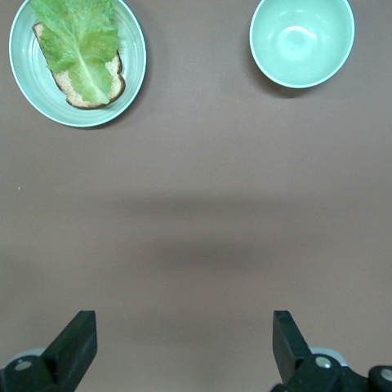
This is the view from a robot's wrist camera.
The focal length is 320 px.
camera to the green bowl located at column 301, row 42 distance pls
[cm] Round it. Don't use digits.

forty-five centimetres

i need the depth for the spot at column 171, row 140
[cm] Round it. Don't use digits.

forty-nine centimetres

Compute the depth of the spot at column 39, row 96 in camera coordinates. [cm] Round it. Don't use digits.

forty-eight centimetres

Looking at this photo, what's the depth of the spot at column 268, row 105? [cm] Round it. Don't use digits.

forty-eight centimetres

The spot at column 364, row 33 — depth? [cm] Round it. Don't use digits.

forty-five centimetres

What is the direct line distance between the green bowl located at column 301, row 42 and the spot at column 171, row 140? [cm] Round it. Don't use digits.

twenty-three centimetres

